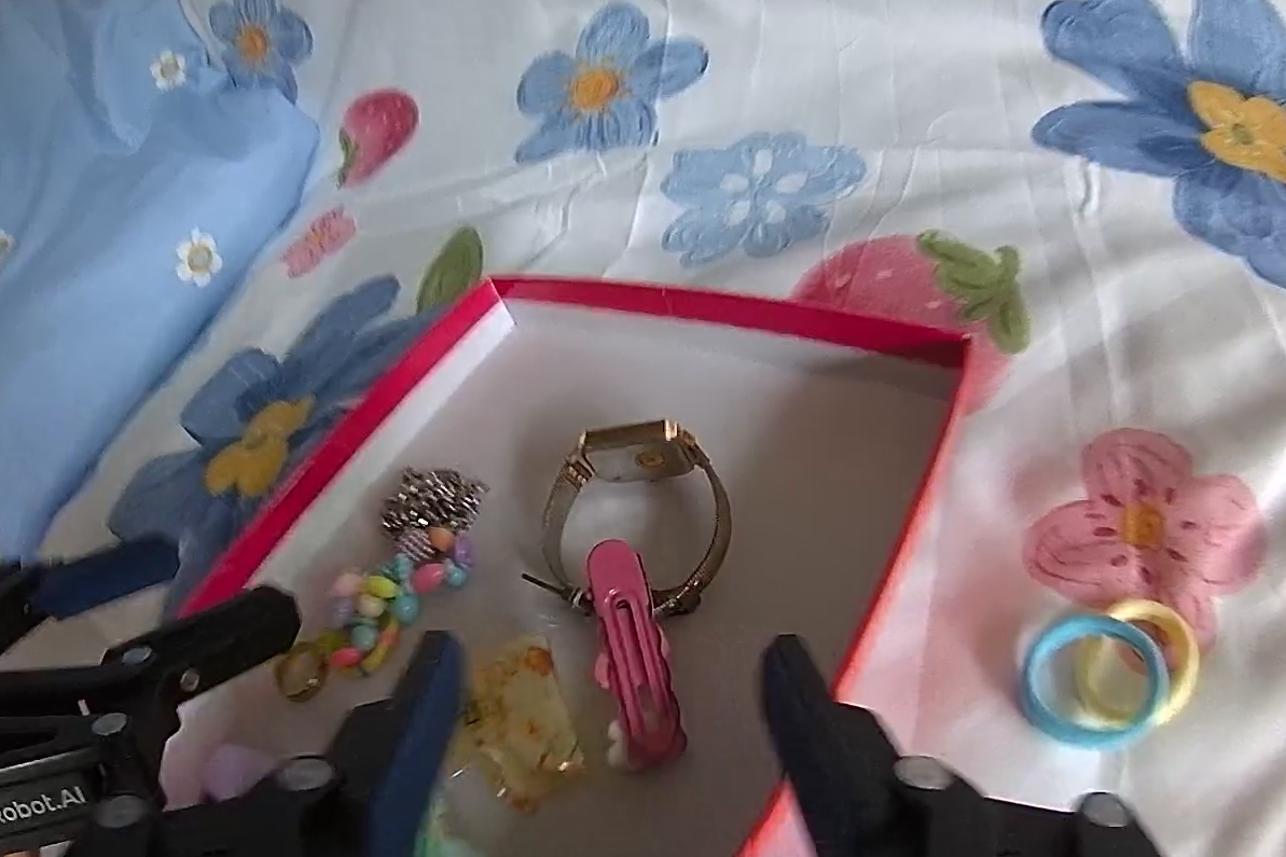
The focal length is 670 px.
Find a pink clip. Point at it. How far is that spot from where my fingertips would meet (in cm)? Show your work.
Where the fingertips would meet: pixel (609, 656), depth ≈ 12.9 cm
Pink clip: pixel (648, 733), depth ≈ 15.1 cm
Ahead = object depth − fingertip depth = 15.1 − 12.9 = 2.2 cm
Right of the fingertips ≈ 1.0 cm
Down from the fingertips ≈ 2.6 cm
Total distance = √(ahead² + right² + down²) = √(2.2² + 1.0² + 2.6²) = 3.5 cm
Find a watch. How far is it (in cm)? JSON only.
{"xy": [654, 451], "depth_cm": 19.8}
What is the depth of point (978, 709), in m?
0.138
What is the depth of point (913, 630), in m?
0.161
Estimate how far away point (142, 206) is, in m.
0.464
